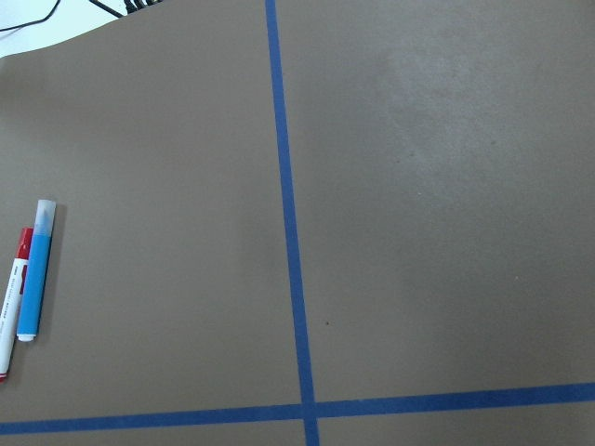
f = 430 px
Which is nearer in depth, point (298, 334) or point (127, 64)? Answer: point (298, 334)
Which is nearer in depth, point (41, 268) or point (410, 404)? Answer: point (410, 404)
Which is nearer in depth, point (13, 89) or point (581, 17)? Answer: point (581, 17)
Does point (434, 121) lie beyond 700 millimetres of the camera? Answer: no
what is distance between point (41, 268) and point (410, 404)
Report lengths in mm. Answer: 350 millimetres
